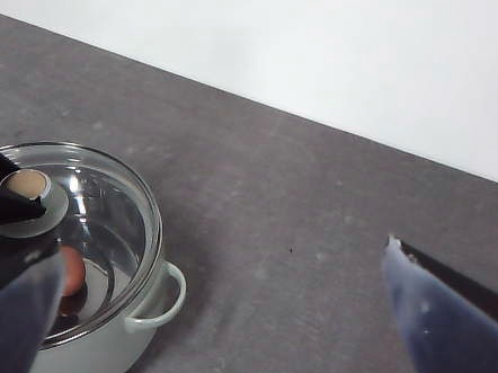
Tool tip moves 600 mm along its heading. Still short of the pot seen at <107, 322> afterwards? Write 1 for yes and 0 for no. 0
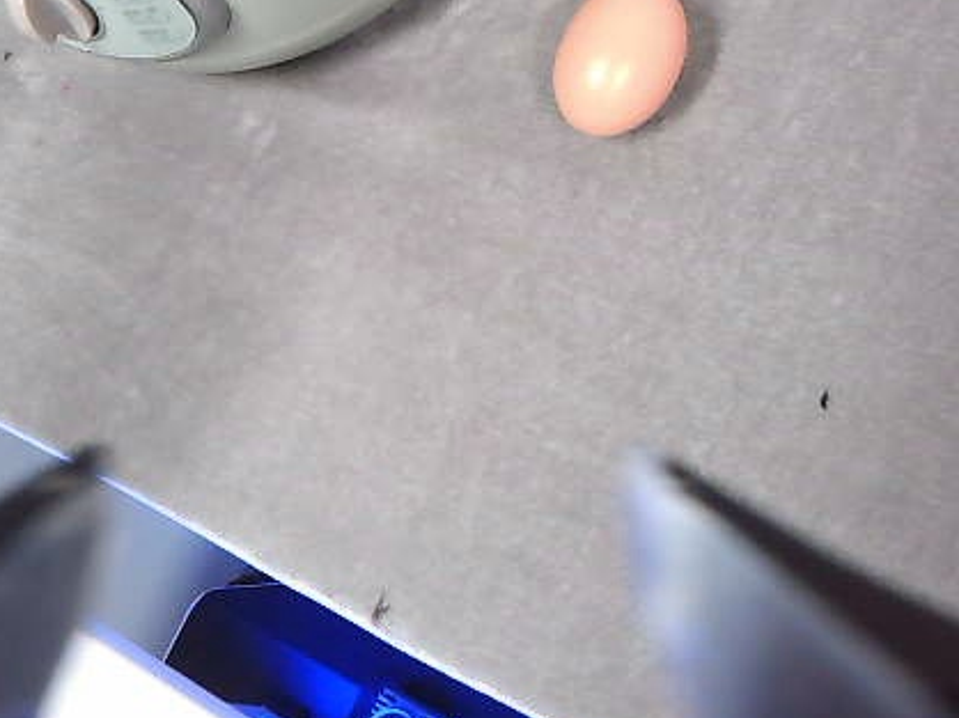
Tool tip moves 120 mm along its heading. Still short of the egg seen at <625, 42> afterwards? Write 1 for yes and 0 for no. 1
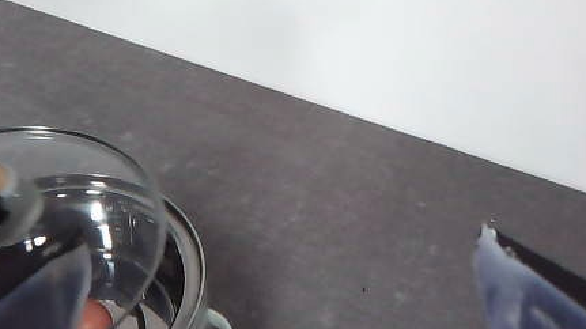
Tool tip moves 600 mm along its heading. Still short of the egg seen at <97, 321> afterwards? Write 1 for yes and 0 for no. 0
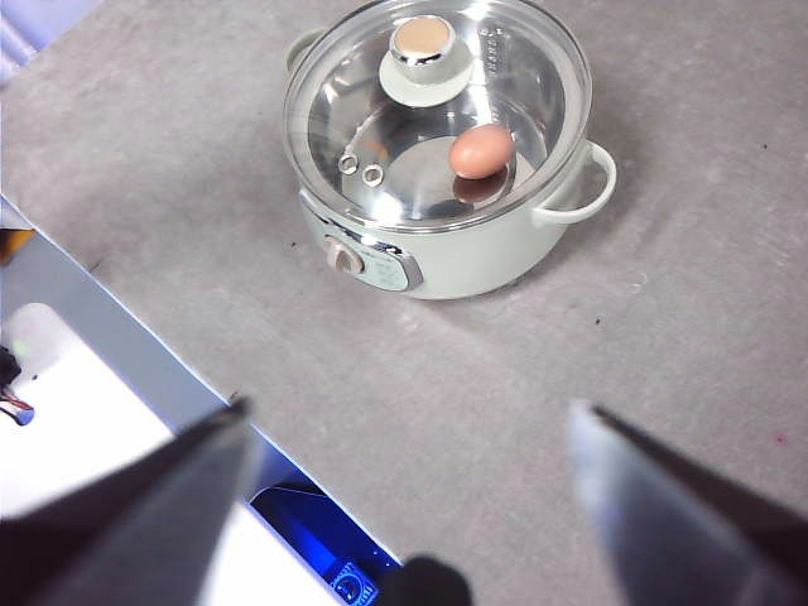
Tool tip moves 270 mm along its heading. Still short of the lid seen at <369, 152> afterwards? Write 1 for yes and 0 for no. 1
